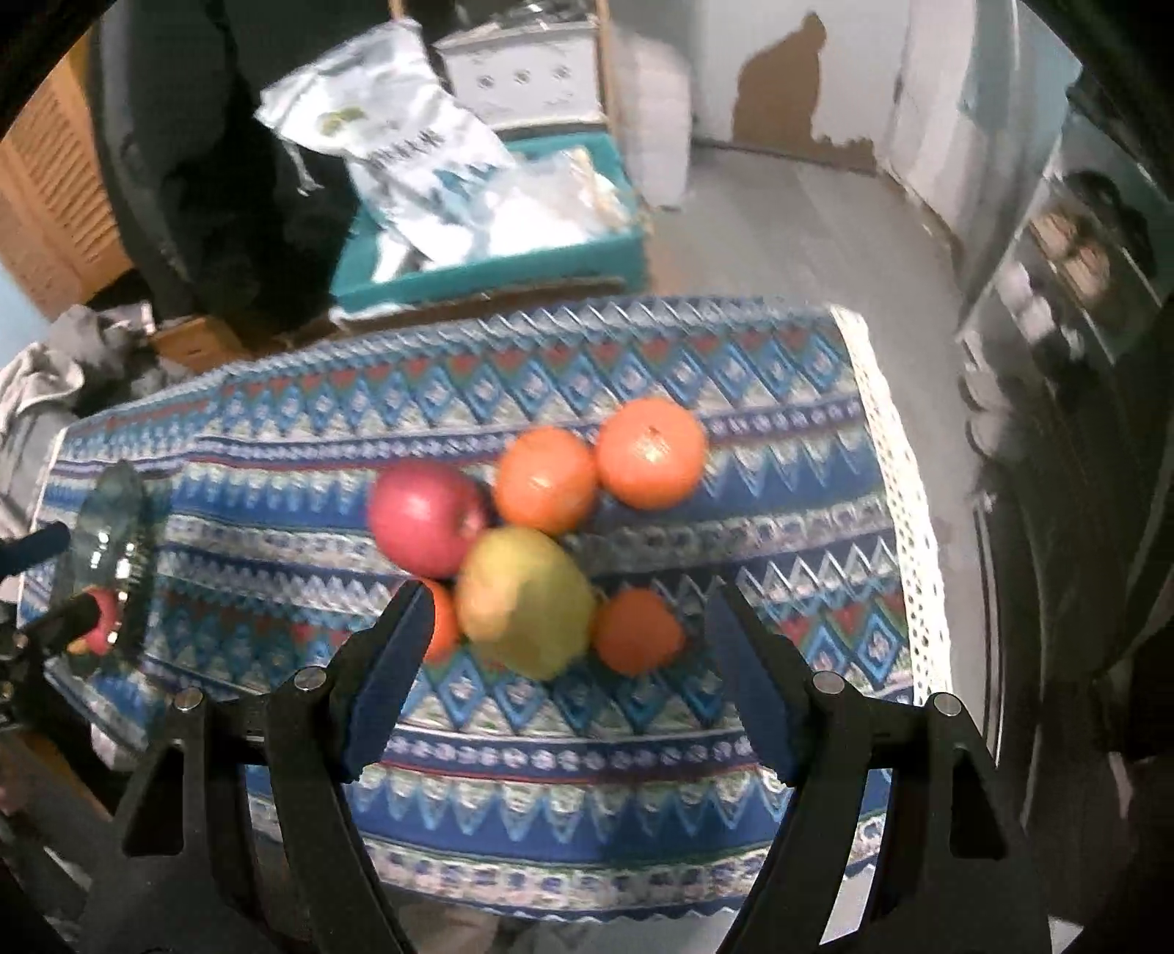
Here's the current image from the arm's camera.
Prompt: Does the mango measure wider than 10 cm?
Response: nope

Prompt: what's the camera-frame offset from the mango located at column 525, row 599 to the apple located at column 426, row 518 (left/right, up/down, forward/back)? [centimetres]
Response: left: 5.5 cm / up: 3.7 cm / forward: 1.9 cm

